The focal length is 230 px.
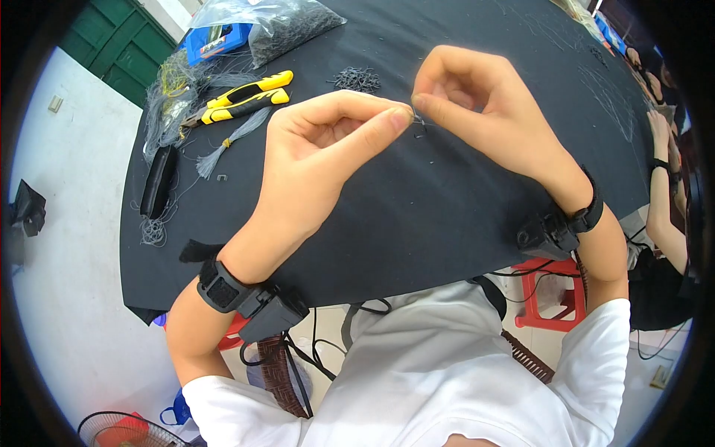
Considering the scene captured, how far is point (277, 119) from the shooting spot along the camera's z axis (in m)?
0.121

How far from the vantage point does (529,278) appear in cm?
70.0

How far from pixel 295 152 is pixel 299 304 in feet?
0.396

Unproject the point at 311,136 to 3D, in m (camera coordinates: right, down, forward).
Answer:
(-0.028, -0.054, 0.132)

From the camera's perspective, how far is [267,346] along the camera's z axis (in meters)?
0.271

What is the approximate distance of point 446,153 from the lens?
0.658 ft

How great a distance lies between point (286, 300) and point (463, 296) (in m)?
0.276

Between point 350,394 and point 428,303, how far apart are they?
17.4 centimetres

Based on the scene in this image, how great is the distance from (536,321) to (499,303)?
2.134 ft

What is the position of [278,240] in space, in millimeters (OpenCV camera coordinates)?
(-48, 10, 134)

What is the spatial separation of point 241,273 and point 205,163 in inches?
7.36

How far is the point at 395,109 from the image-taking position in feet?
0.368

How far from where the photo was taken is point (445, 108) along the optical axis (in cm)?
11.7

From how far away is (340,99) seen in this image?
0.115 m

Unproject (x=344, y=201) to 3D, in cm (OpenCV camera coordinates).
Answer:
(-1.2, -2.1, 20.7)

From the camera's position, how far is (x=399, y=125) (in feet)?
0.378

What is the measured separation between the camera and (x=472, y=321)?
300 mm

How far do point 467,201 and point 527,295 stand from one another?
86.5 cm
